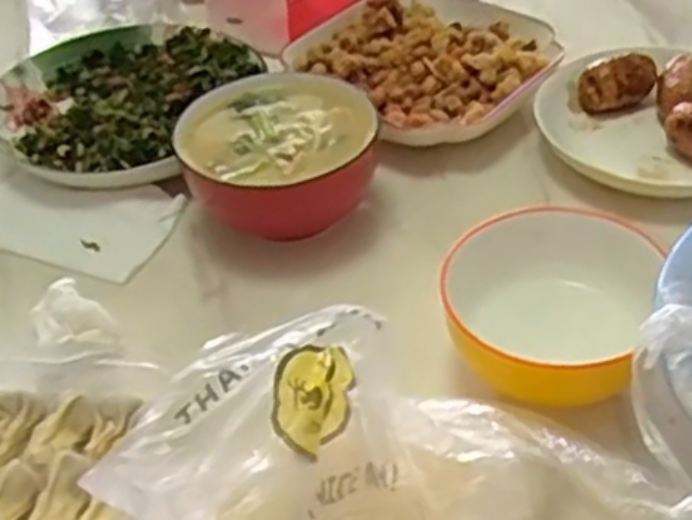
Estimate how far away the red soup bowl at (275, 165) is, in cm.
60.8
